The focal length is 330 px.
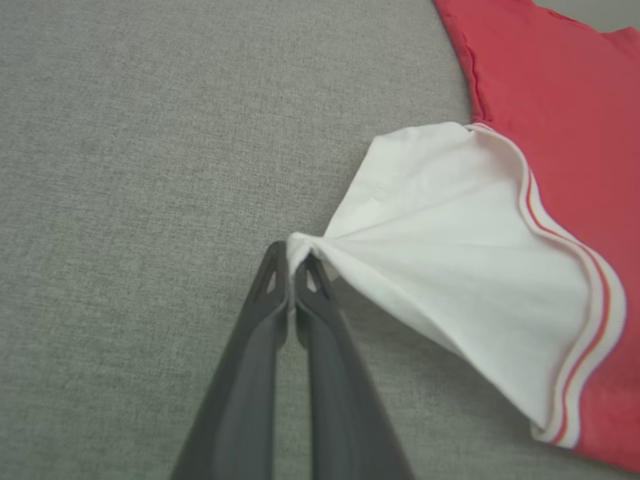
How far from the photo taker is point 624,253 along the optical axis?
0.610 ft

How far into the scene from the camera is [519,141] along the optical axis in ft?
0.69

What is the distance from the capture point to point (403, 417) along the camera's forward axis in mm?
123

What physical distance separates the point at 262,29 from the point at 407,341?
19.9cm

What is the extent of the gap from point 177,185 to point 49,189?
52 millimetres

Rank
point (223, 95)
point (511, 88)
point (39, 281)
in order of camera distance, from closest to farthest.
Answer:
point (39, 281) < point (223, 95) < point (511, 88)

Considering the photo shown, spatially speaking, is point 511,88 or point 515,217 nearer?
point 515,217

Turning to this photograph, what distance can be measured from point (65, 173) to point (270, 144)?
9.1 cm

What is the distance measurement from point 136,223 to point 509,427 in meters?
0.17

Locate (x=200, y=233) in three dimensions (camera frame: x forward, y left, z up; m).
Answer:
(0.128, 0.049, 0.003)

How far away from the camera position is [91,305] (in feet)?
0.35

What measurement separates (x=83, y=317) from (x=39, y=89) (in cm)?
12.0

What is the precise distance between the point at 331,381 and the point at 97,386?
3.42 inches

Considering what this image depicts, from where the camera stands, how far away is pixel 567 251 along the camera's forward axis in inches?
6.47

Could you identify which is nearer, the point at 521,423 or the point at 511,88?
the point at 521,423

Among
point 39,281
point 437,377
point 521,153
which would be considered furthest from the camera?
point 521,153

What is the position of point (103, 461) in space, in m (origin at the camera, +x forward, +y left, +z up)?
(0.093, 0.068, -0.070)

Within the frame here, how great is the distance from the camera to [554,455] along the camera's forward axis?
0.13m

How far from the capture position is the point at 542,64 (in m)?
0.26

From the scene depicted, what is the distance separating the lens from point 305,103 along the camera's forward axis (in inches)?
6.85

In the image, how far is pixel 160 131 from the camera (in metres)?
0.14

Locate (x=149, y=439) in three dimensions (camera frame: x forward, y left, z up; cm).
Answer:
(9.9, 5.5, -6.5)

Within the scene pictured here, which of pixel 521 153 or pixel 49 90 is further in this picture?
pixel 521 153
